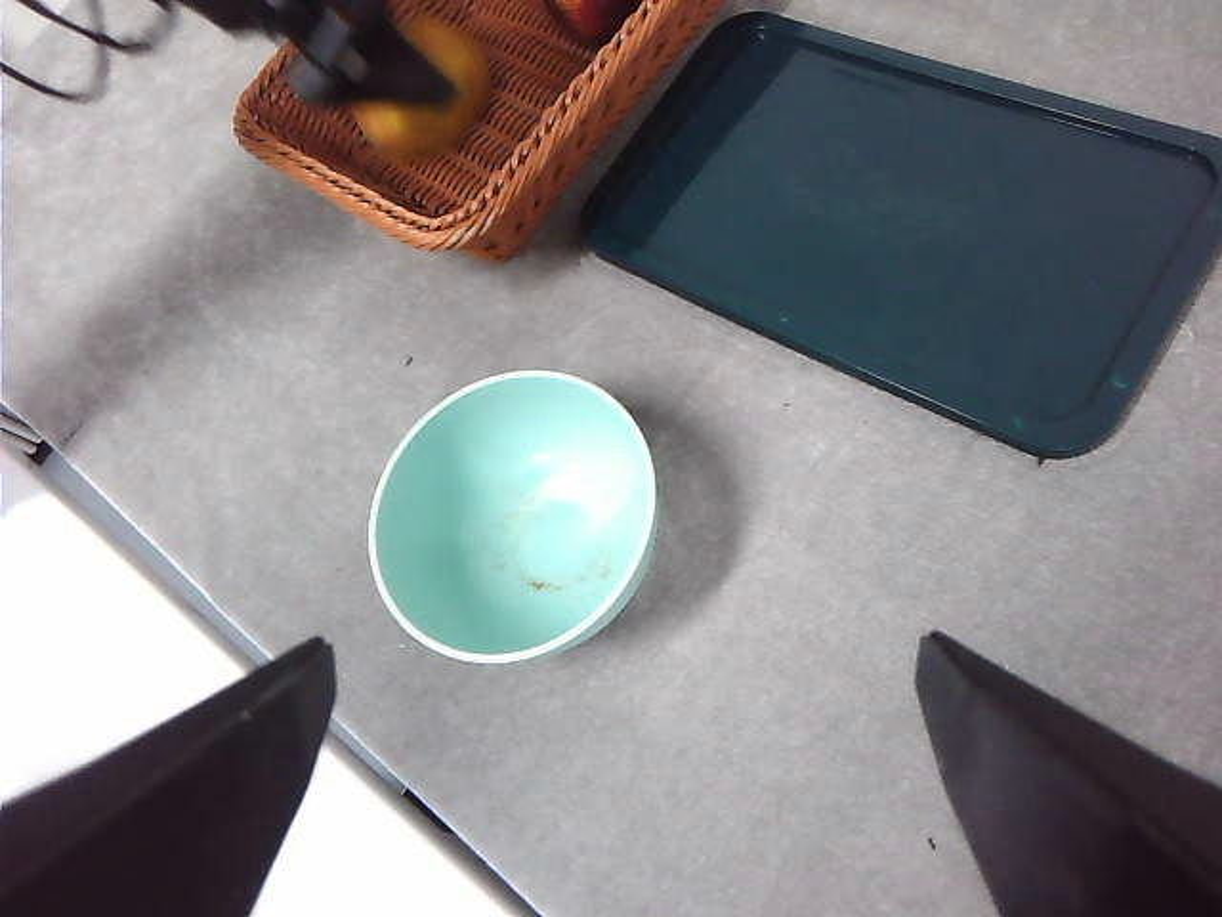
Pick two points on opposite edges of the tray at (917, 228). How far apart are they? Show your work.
Physical span ≈ 27.1 cm
Edge pixels: (666, 93), (1181, 321)
Span in pixels = √((1181 - 666)² + (321 - 93)²) = 563 px
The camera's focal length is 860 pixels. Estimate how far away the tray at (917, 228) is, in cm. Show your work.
Depth = focal length × physical span / span in pixels = 860 × 27.1 / 563 = 41.4 cm
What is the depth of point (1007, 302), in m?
0.367
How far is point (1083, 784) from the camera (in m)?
0.084
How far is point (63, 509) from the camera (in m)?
0.474
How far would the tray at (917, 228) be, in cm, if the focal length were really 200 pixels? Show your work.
Depth = focal length × physical span / span in pixels = 200 × 27.1 / 563 = 9.6 cm
